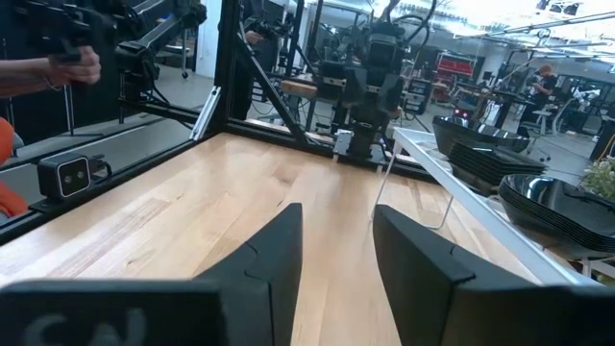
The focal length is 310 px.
Does the spot at pixel x=577, y=70 or the spot at pixel x=338, y=282 sit farther from the camera?
=> the spot at pixel x=577, y=70
Roughly how much farther back than the spot at pixel x=60, y=203 is the spot at pixel x=582, y=23?
=> 315 centimetres
Between the spot at pixel x=495, y=23 and the spot at pixel x=422, y=179, which is at greater depth?
=> the spot at pixel x=495, y=23
Work out how far the spot at pixel x=338, y=282 is from the spot at pixel x=60, y=203.
=> 35 centimetres
